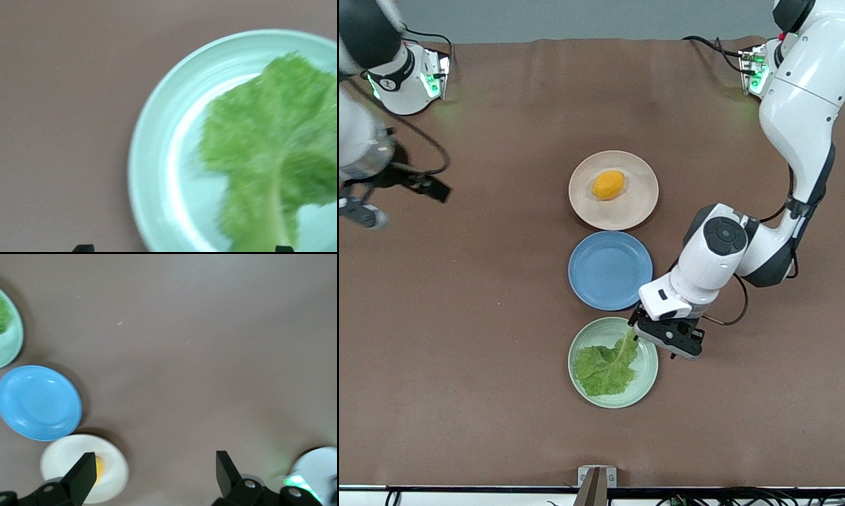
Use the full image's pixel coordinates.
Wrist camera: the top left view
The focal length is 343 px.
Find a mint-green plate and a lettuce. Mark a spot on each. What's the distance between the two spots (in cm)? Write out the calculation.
Mint-green plate: pixel (160, 189), depth ≈ 22.5 cm
Lettuce: pixel (301, 152), depth ≈ 22.4 cm
Offset across the image ≈ 9.6 cm
Depth offset = 22.5 - 22.4 = 0.1 cm
Total distance = √(offset across the image² + depth offset²) = √(9.6² + 0.1²) = 9.6 cm
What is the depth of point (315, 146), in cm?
22.3
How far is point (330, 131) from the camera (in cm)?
22.8
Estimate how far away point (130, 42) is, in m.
0.27
